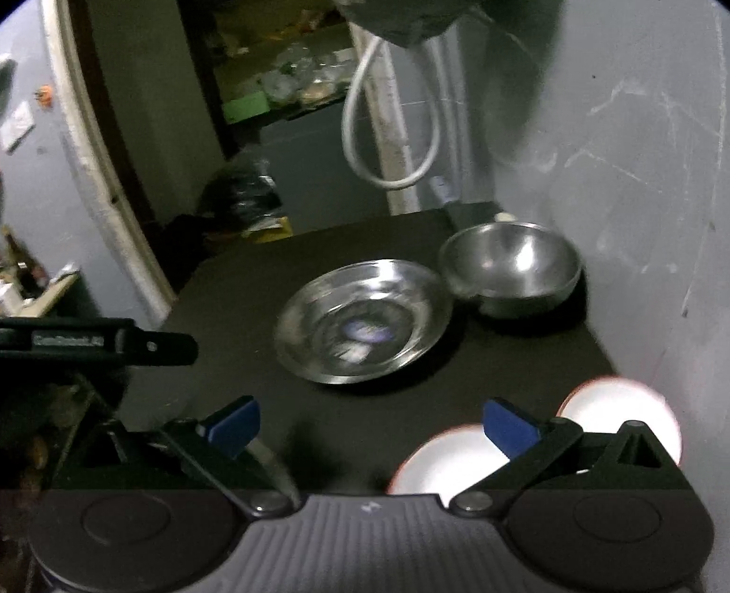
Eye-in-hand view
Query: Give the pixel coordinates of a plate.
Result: [362, 320]
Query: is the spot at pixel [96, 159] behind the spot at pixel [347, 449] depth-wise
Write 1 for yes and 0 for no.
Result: 1
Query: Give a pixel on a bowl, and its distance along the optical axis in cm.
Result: [511, 266], 31.9 cm
